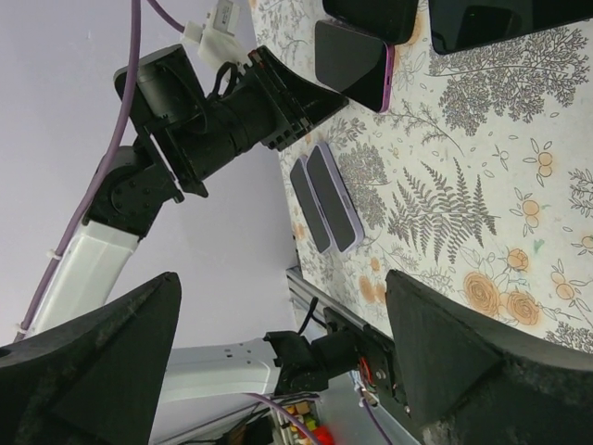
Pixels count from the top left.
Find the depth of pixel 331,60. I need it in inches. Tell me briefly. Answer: Somewhere near 18.4 inches.
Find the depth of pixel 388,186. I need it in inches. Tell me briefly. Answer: Somewhere near 17.4 inches.
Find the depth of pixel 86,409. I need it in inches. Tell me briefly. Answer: Somewhere near 3.0 inches.
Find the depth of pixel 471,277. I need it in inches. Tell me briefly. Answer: Somewhere near 14.0 inches.
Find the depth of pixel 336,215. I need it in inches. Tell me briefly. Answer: Somewhere near 21.8 inches.
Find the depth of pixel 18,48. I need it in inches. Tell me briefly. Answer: Somewhere near 26.3 inches.
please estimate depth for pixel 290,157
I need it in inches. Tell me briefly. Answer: About 27.5 inches from the camera.
